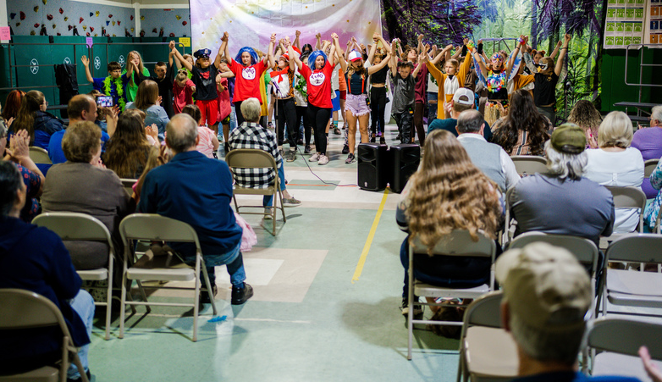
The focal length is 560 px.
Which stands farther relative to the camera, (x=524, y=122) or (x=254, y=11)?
(x=254, y=11)

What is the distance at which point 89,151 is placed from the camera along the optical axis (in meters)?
3.45

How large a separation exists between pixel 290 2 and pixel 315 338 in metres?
9.57

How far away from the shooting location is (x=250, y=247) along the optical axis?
4202 mm

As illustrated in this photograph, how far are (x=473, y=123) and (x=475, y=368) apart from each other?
2.22 metres

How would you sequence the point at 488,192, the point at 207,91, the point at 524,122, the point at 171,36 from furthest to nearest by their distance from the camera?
the point at 171,36 > the point at 207,91 > the point at 524,122 > the point at 488,192

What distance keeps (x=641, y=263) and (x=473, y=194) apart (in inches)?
55.9

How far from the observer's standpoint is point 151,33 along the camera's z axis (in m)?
18.5

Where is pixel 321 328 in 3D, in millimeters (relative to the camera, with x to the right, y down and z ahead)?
(-62, 881, 3623)

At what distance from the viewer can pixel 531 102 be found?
215 inches

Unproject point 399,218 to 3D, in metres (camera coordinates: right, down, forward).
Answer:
(0.39, 0.16, 3.27)

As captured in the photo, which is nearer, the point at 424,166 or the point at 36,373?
the point at 36,373

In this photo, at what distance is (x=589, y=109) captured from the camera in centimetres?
546

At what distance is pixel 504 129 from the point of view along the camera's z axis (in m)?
5.58

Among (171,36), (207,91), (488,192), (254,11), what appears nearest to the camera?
(488,192)

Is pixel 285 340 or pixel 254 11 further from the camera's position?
pixel 254 11

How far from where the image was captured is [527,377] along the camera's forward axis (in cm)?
127

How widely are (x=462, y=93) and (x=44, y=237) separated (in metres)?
3.78

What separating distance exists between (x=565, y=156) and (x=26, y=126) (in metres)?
4.95

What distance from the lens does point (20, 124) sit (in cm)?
556

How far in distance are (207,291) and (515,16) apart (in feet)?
37.0

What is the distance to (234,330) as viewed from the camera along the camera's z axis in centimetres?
359

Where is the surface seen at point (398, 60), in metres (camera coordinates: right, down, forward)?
(1.25, -2.43, 10.51)
